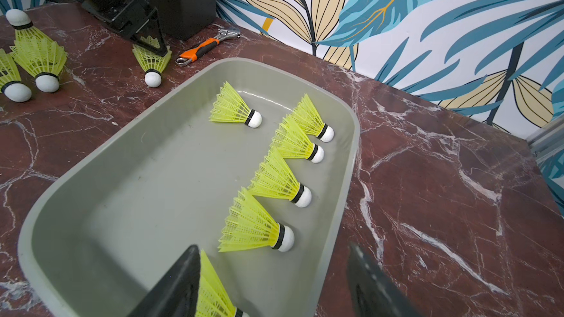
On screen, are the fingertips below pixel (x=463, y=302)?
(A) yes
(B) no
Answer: (B) no
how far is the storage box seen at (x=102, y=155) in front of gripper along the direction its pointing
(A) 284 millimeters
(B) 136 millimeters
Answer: (B) 136 millimeters
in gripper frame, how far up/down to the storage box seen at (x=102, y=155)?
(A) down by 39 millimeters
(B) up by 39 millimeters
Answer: (A) down by 39 millimeters
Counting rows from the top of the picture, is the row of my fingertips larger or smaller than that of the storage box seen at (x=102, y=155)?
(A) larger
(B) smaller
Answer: (A) larger
